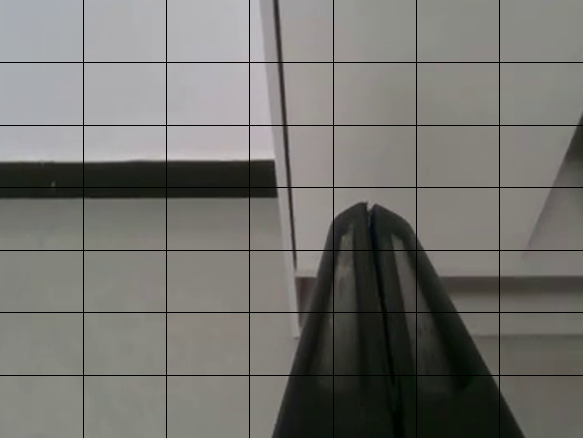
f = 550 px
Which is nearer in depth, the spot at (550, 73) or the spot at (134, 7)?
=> the spot at (550, 73)
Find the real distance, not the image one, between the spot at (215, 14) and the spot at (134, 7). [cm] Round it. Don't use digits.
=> ten centimetres
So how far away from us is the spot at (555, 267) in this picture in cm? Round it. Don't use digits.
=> sixty-three centimetres
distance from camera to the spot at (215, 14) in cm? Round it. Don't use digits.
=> seventy-two centimetres
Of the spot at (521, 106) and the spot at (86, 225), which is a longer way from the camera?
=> the spot at (86, 225)
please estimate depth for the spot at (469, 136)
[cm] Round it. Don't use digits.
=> fifty centimetres
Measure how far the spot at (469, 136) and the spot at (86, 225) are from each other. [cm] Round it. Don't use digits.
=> sixty-four centimetres
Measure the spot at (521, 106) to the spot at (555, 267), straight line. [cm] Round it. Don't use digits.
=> twenty-five centimetres
